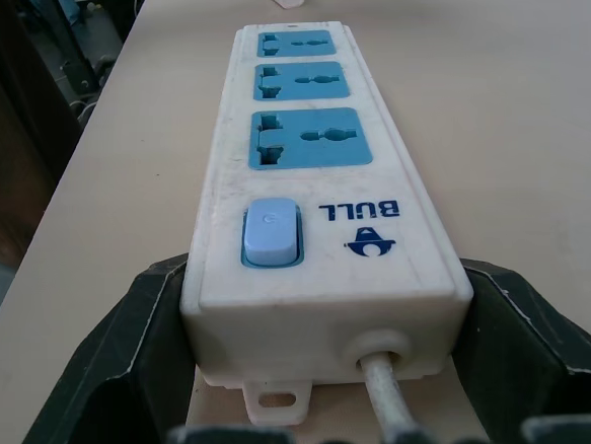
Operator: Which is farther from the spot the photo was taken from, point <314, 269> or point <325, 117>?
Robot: point <325, 117>
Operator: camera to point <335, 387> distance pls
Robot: 0.101 m
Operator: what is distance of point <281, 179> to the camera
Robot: 0.099 m
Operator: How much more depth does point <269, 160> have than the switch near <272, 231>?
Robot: 0.034 m
